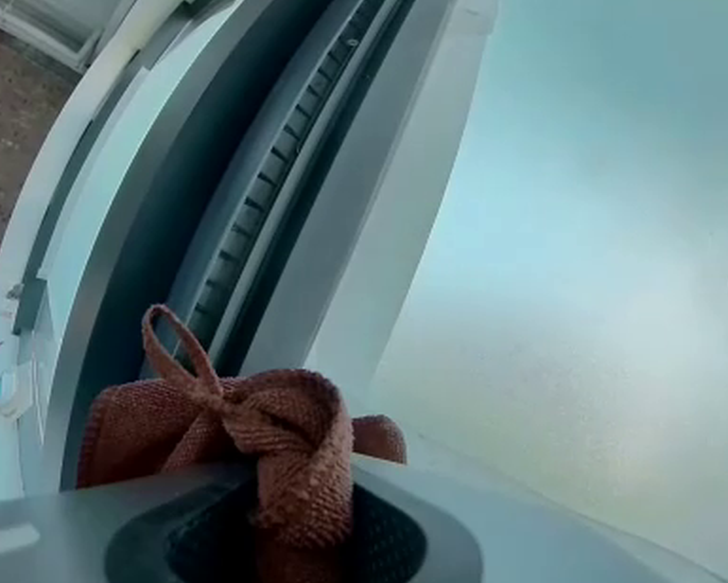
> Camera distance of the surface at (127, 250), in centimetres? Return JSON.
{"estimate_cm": 11.2}
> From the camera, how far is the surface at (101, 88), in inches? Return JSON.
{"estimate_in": 58.2}
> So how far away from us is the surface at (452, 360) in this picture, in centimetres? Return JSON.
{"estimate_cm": 14.9}
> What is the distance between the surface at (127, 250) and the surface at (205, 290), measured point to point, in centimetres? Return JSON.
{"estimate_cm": 4.8}
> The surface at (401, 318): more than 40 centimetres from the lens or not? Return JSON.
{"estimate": false}
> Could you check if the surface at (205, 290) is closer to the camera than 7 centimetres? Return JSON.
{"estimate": false}
